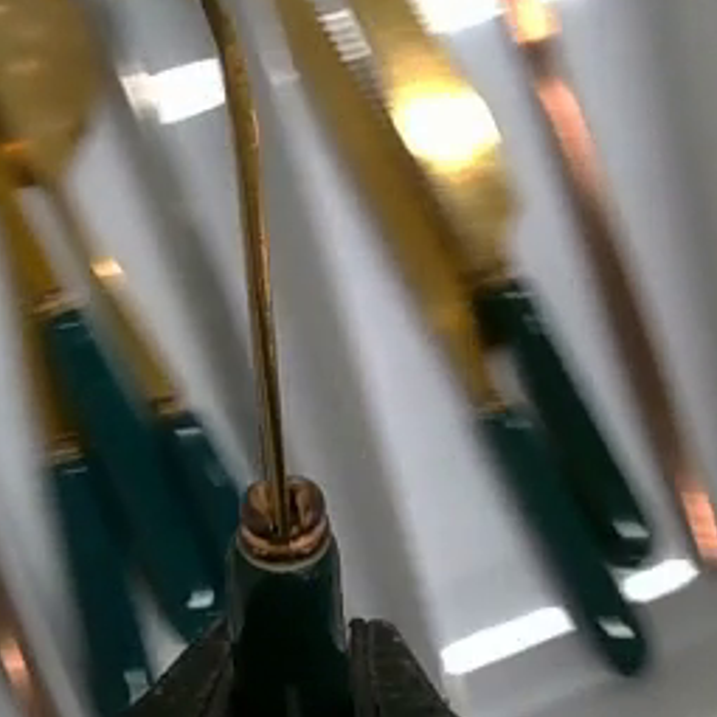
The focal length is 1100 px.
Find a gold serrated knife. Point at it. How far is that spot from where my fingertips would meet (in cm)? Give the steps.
Where the fingertips would meet: pixel (302, 639), depth ≈ 14.9 cm
Gold serrated knife: pixel (445, 125), depth ≈ 24.5 cm
Ahead = object depth - fingertip depth = 24.5 - 14.9 = 9.6 cm
Right of the fingertips ≈ 2.8 cm
Down from the fingertips ≈ -10.4 cm
Straight-line distance = √(ahead² + right² + down²) = √(9.6² + 2.8² + (-10.4)²) = 14.4 cm
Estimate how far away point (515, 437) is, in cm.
26.4
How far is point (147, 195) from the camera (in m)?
0.234
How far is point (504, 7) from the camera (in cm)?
24.4
